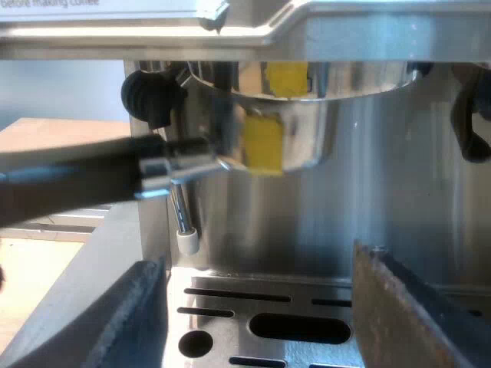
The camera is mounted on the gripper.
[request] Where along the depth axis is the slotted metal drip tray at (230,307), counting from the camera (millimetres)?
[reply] Roughly 280 mm.
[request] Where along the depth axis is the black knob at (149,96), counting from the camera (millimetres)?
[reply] Roughly 241 mm.
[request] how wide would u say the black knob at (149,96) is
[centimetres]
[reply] Roughly 3 cm.
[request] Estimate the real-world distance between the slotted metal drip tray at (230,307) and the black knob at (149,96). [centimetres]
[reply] Roughly 13 cm.
